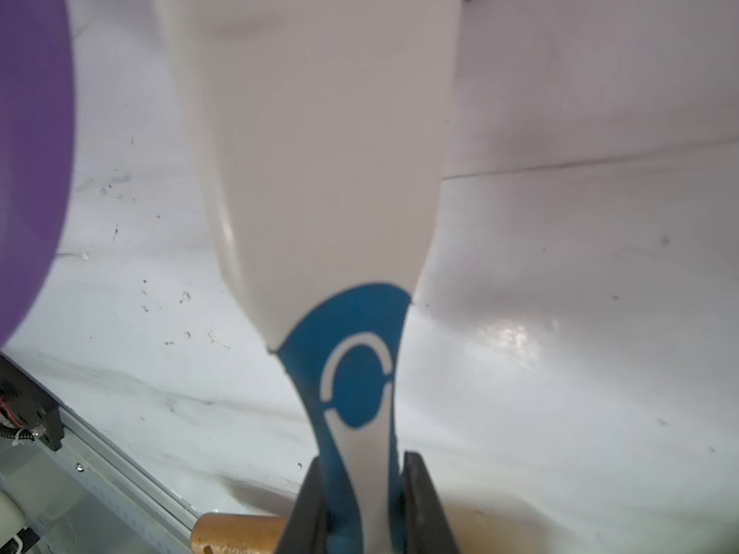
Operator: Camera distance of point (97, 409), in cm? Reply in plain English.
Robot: Its depth is about 27.1 cm.
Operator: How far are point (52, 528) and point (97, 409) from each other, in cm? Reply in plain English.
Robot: Somewhere around 44.9 cm.
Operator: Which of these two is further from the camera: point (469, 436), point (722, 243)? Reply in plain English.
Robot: Point (469, 436) is the farther one.
